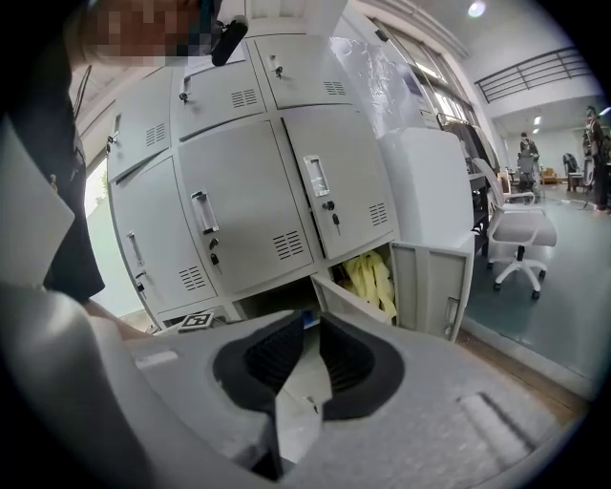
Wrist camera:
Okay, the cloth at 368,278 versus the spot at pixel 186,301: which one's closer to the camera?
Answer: The spot at pixel 186,301 is closer.
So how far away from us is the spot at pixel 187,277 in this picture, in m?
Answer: 0.331 meters from the camera.
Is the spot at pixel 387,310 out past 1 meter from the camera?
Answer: no
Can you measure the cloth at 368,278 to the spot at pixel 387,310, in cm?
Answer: 15.3 centimeters or so.
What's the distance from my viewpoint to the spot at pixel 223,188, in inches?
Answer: Roughly 12.4 inches.
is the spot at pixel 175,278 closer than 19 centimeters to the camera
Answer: no
